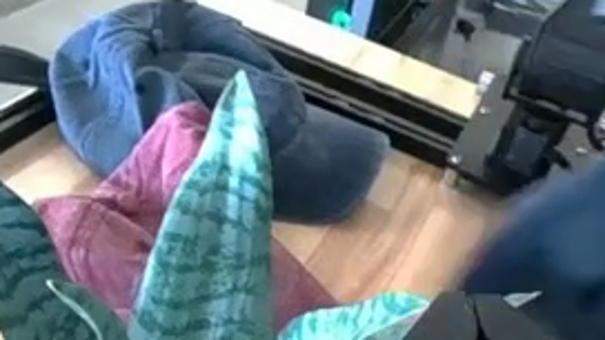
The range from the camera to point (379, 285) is 21 in.
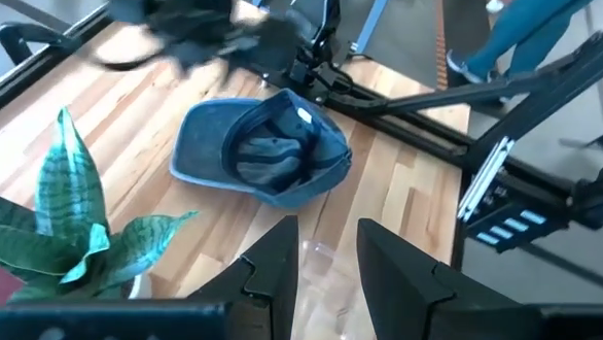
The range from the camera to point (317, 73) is 25 in.
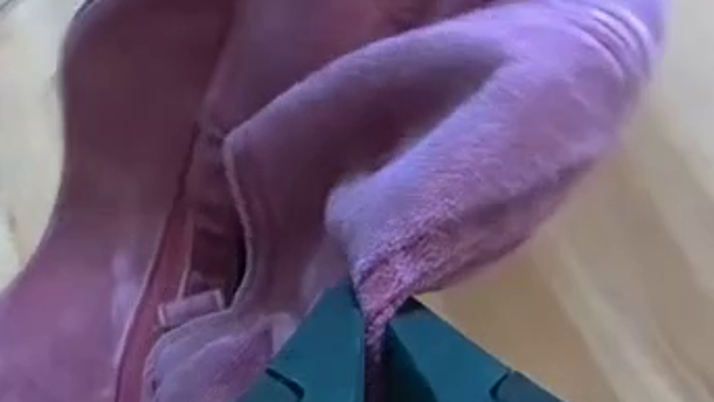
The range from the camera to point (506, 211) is 4 in.
